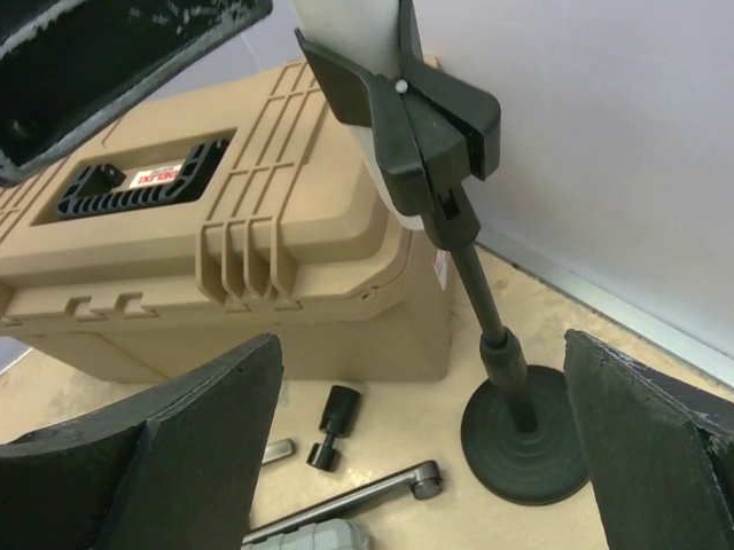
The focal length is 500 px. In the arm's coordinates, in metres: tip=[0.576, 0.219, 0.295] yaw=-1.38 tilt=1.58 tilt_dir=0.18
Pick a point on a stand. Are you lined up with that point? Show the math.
Stand: pixel (493, 315)
Spot straight below the gripper: below the image
Offset right in the image: about 0.017 m
Offset up in the image: about 0.082 m
Image right, in the arm's axes = (cos(yaw), sin(yaw)) = (cos(-1.38), sin(-1.38)) = (0.190, -0.982)
Image up, in the arm's axes = (-sin(yaw), cos(yaw)) = (0.982, 0.190)
Move = offset right * image right + offset up * image up = 0.017 * (0.190, -0.982) + 0.082 * (0.982, 0.190) = (0.084, -0.001) m
Goal = tip + move = (0.576, 0.219) + (0.084, -0.001) = (0.660, 0.218) m
Distance to move = sqrt(0.084^2 + (-0.001)^2) = 0.084 m
Lined up (within 0.02 m)? 0.084 >= 0.02, so no
